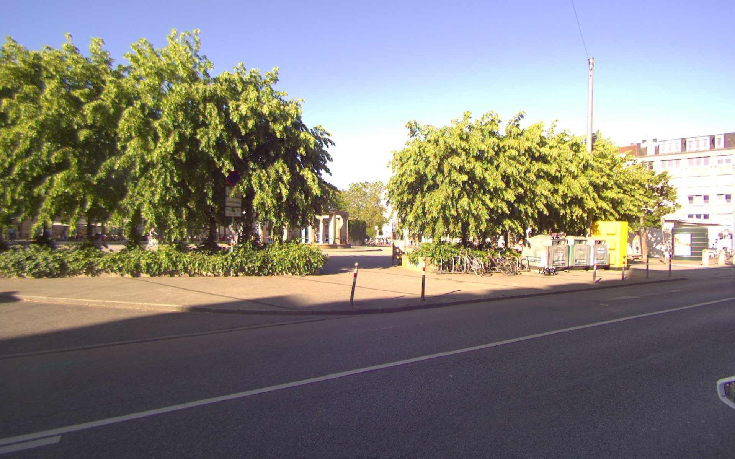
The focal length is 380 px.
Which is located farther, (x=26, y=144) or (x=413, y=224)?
(x=413, y=224)

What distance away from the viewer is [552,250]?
17.0m

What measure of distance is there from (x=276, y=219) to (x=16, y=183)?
7.68m

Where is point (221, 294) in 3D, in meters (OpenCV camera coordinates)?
(-3.69, 1.48, 9.34)

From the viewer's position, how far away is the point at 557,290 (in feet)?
38.9

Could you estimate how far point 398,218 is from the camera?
1921cm

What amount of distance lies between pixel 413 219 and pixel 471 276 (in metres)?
4.07

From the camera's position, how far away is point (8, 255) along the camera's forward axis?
1168 centimetres

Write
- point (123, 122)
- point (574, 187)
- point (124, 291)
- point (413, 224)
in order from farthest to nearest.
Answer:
point (574, 187)
point (413, 224)
point (123, 122)
point (124, 291)

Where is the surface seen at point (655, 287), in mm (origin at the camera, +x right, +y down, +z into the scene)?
(9234, 1731, 12215)

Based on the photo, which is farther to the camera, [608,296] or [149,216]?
[149,216]

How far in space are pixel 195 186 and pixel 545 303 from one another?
11.0 metres

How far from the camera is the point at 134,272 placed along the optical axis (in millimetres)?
12817

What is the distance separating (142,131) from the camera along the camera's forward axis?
11.7 metres

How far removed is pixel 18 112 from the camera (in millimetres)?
10239

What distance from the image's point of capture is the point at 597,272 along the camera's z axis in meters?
16.5

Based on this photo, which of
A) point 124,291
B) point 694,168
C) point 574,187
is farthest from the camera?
point 694,168

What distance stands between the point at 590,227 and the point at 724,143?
66578 mm

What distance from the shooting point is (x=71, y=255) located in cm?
1210

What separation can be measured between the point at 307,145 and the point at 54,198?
8042mm

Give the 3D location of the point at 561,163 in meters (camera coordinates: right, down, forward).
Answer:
(9.25, -3.18, 18.26)

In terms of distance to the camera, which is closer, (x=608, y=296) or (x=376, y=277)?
(x=608, y=296)

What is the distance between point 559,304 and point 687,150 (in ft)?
254
